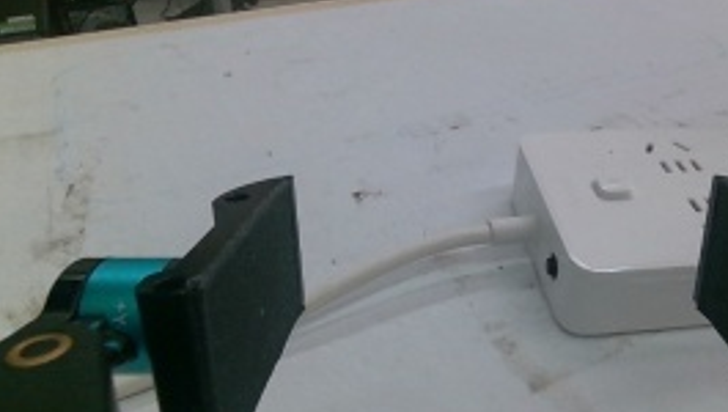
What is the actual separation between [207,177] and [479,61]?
0.622 ft

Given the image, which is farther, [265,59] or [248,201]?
[265,59]

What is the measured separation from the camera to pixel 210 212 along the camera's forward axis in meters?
0.265

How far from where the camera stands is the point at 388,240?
0.794 feet

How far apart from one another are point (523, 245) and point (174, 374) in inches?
7.04

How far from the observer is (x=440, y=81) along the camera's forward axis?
0.359m

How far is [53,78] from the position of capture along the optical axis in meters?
0.387

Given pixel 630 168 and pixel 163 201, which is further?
pixel 163 201

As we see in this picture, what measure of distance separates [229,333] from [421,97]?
0.909 ft

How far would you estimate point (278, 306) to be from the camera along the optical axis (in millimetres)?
99

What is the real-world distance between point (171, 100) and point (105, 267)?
0.285 metres

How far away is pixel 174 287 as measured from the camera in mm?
75

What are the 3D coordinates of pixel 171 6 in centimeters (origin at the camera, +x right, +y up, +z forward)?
(-76.1, 80.1, 252.8)

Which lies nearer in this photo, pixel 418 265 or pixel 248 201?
pixel 248 201

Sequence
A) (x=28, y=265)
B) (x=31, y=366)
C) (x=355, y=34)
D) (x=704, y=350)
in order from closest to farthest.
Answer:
(x=31, y=366) → (x=704, y=350) → (x=28, y=265) → (x=355, y=34)

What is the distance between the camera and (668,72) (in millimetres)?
355

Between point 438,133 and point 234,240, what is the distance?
23.5cm

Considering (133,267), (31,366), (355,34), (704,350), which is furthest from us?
(355,34)

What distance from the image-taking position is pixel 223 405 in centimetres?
8.0

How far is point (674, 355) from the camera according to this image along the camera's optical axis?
184mm

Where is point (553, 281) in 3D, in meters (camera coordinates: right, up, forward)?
(0.065, -0.026, 0.197)

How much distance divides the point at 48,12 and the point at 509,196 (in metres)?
1.516

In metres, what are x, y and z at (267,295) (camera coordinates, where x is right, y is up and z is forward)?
(-0.014, -0.014, 0.095)
